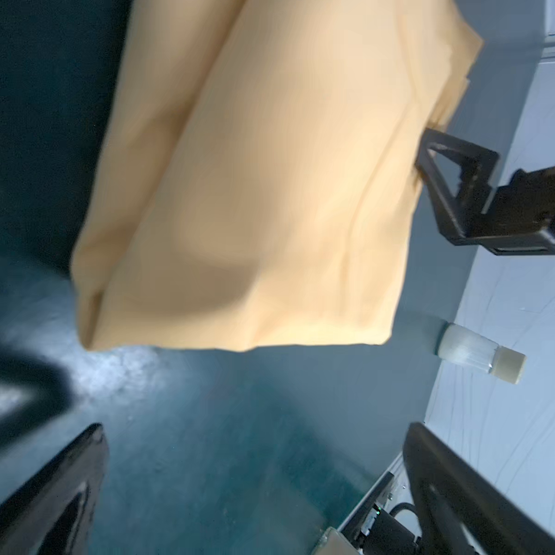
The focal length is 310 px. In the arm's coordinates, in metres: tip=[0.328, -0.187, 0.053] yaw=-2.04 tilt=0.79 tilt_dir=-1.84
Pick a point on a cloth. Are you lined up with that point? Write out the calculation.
Cloth: at (300, 274)
Spot straight below the gripper: (168, 376)
Error right in the picture: about 0.050 m
Error up in the picture: about 0.034 m
Picture right, in the arm's axes = (cos(yaw), sin(yaw)) = (cos(-2.04), sin(-2.04)) = (-0.452, -0.892)
Picture up, in the arm's axes = (-sin(yaw), cos(yaw)) = (0.892, -0.452)
Move = error right * picture right + error up * picture up = 0.050 * (-0.452, -0.892) + 0.034 * (0.892, -0.452) = (0.008, -0.060) m
Target = tip + move = (0.328, -0.187) + (0.008, -0.060) = (0.336, -0.247) m
Length of the move = sqrt(0.008^2 + (-0.060)^2) = 0.061 m
Lined up (within 0.02 m)? 0.061 >= 0.02, so no
